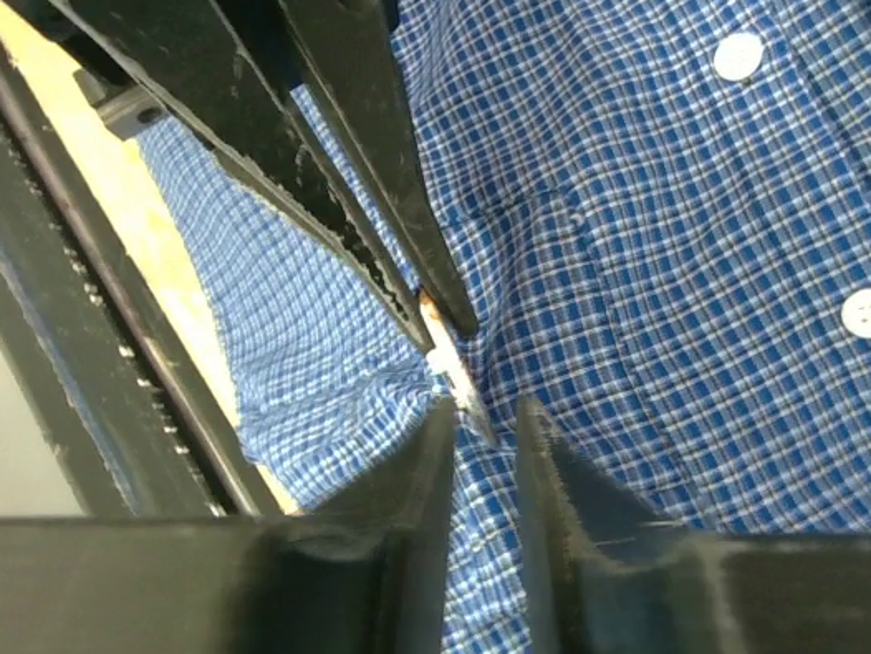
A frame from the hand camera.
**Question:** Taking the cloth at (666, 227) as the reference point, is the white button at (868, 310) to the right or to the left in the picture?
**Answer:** right

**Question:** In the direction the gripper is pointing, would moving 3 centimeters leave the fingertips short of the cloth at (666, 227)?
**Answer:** yes

